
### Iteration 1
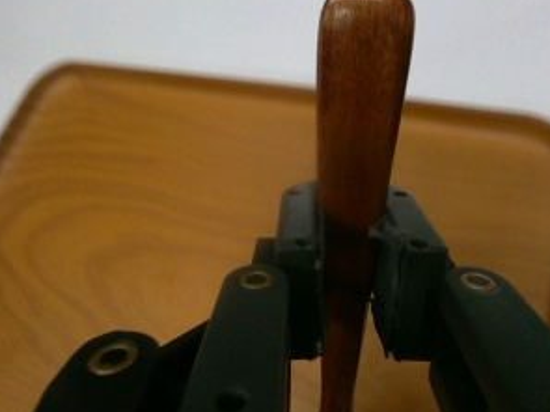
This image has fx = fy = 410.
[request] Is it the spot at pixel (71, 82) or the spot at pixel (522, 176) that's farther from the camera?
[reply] The spot at pixel (71, 82).
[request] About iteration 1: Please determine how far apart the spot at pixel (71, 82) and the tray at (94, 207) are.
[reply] 0.121 m.
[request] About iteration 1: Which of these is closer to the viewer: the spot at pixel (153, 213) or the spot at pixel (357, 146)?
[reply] The spot at pixel (357, 146).

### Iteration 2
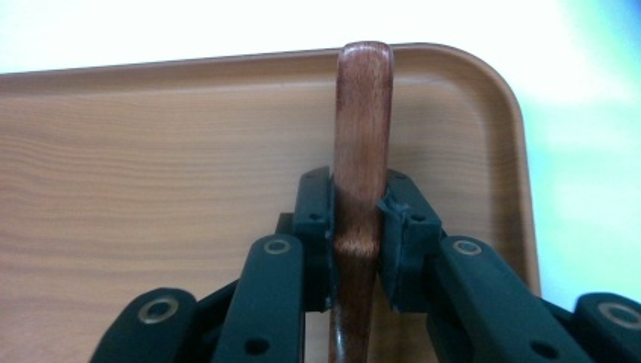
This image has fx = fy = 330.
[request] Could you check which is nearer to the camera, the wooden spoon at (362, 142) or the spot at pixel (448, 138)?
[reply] The wooden spoon at (362, 142).
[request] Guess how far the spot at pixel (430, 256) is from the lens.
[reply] 0.072 m.
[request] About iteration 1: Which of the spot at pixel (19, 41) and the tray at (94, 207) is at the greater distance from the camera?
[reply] The spot at pixel (19, 41).
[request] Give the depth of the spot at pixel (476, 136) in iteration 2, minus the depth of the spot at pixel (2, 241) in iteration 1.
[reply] -0.176 m.

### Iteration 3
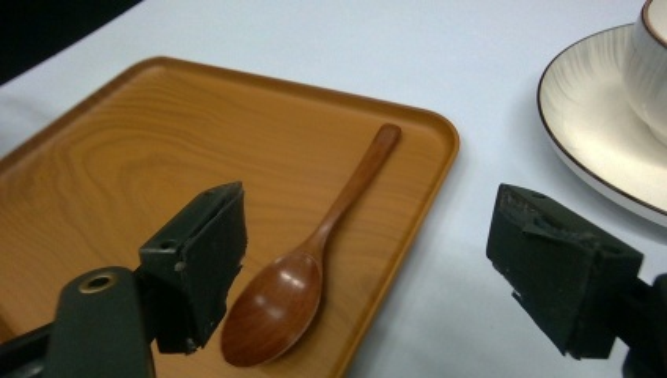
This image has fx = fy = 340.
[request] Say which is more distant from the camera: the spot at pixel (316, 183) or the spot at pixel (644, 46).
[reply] The spot at pixel (316, 183).
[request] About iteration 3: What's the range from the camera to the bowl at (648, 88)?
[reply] 0.170 m.
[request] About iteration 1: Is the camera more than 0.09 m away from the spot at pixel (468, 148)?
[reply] Yes.
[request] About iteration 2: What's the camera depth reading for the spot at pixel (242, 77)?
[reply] 0.147 m.
